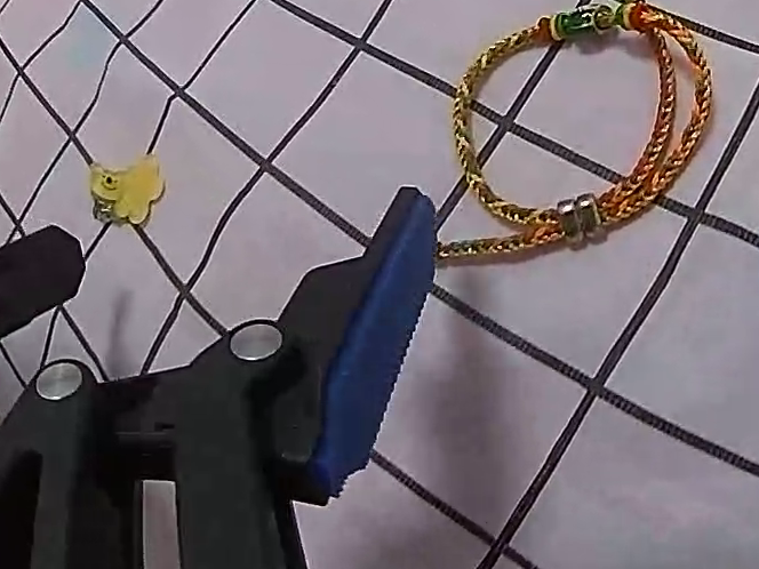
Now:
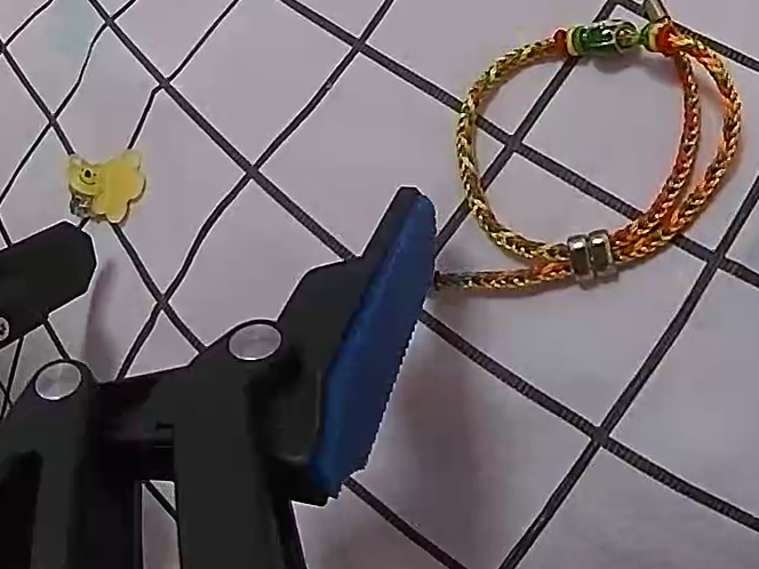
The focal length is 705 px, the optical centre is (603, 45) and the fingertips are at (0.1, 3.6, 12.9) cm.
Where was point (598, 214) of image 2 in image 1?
[585, 181]
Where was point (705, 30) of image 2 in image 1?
[677, 9]
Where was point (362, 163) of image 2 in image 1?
[369, 151]
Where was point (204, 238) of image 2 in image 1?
[223, 229]
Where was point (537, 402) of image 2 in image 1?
[535, 358]
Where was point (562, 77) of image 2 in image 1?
[548, 60]
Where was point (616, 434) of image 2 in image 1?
[610, 384]
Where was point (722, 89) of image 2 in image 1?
[693, 58]
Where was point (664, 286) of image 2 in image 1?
[649, 242]
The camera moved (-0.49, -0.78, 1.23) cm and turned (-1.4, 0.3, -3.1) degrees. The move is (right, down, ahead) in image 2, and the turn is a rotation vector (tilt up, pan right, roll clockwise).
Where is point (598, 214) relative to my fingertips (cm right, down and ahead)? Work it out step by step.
Same point in image 1: (585, 181)
Lens distortion: small
Without the rotation = (585, 181) rotated by (1.4, -0.3, 3.1) degrees = (575, 162)
Parallax in y = 162 - 214 = -52 px
Pixels from centre = 162 - 45 = 117 px
Depth = (focal length · move down - pixels from centre · move ahead) / parallax = (705 · (-0.78) - 117 · 1.23) / (-52) = (-549.9 - 143.91) / (-52) = -693.81 / (-52) = 13.3 cm
Right of the camera = (x - centre x) · depth / focal length = (598 - 603) · 13.3 / 705 = -0.1 cm
Down from the camera = (y - centre y) · depth / focal length = (214 - 45) · 13.3 / 705 = 3.2 cm
Offset = (right, down, depth) - fingertips = (-0.1, 3.2, 13.3) - (0.1, 3.6, 12.9) = (-0.2, -0.4, 0.4) cm
Between the fingers? yes
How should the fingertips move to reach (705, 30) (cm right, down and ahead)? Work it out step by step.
Same point in image 1: (677, 9)
Lens distortion: small
Without the rotation = (677, 9) rotated by (1.4, -0.3, 3.1) degrees = (676, -4)
Parallax in y = -4 - 30 = -34 px
Pixels from centre = -4 - 45 = -49 px
Depth = (focal length · move down - pixels from centre · move ahead) / parallax = (705 · (-0.78) - (-49) · 1.23) / (-34) = (-549.9 - (-60.27)) / (-34) = -489.63 / (-34) = 14.4 cm
Right of the camera = (x - centre x) · depth / focal length = (705 - 603) · 14.4 / 705 = 2.1 cm
Down from the camera = (y - centre y) · depth / focal length = (30 - 45) · 14.4 / 705 = -0.3 cm
Offset = (right, down, depth) - fingertips = (2.1, -0.3, 14.4) - (0.1, 3.6, 12.9) = (2.0, -3.9, 1.5) cm
Between the fingers? no
